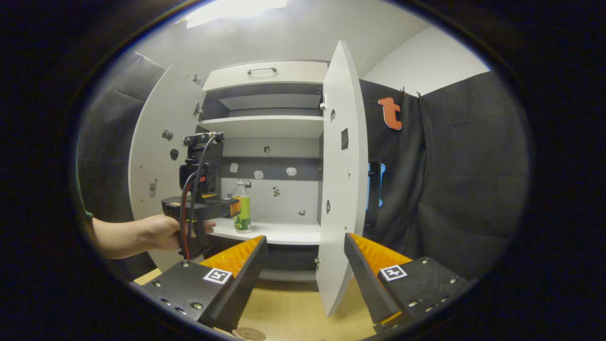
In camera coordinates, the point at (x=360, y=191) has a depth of 19.6 cm.
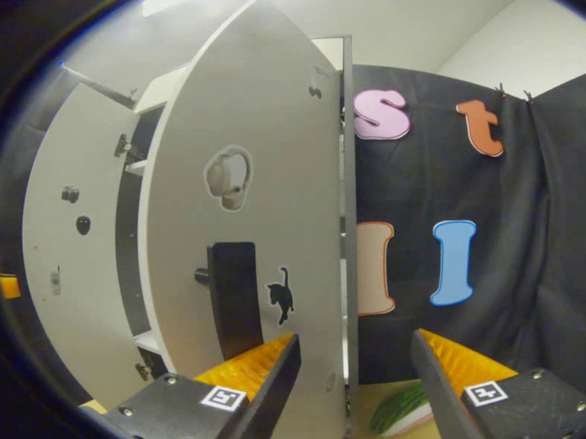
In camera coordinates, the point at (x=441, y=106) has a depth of 64.1 cm.
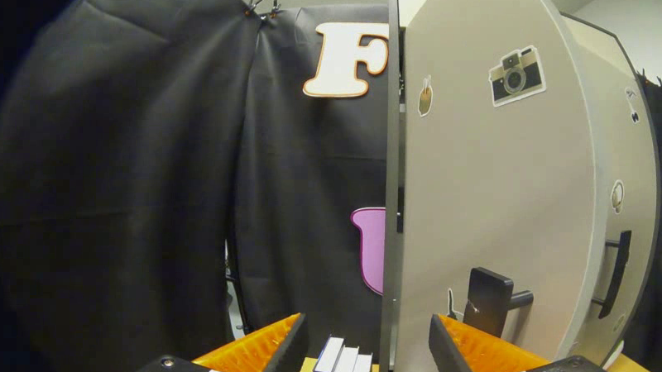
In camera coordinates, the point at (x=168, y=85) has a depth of 43.1 cm.
